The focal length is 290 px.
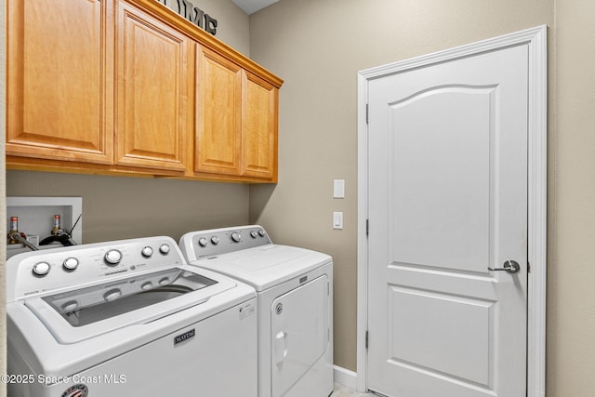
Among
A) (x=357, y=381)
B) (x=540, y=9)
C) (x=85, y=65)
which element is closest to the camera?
(x=85, y=65)

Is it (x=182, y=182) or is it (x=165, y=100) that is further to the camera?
(x=182, y=182)

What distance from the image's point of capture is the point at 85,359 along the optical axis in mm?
771

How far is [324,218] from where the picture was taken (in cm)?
213

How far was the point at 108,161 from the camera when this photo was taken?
4.21 ft

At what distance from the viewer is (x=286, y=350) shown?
1.49 metres

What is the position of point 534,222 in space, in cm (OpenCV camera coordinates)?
(118, 12, 147)

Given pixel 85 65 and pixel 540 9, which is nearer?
pixel 85 65

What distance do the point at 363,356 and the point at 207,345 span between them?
4.20ft

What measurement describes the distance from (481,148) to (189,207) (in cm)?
184

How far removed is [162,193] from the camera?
1.89 metres

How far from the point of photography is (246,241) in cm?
211

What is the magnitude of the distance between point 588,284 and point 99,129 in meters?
1.84

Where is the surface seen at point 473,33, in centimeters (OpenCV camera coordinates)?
(97, -91, 163)

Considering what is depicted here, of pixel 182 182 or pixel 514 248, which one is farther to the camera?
pixel 182 182

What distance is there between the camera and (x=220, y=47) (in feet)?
5.82

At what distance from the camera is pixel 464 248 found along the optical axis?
1.65m

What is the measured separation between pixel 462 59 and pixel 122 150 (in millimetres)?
1827

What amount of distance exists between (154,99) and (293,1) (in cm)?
148

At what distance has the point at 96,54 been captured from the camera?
1233 mm

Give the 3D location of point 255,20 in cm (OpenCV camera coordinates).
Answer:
(-35, -149, 247)

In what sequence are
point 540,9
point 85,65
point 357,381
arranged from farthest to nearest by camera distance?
point 357,381
point 540,9
point 85,65

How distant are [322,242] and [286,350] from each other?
82 cm
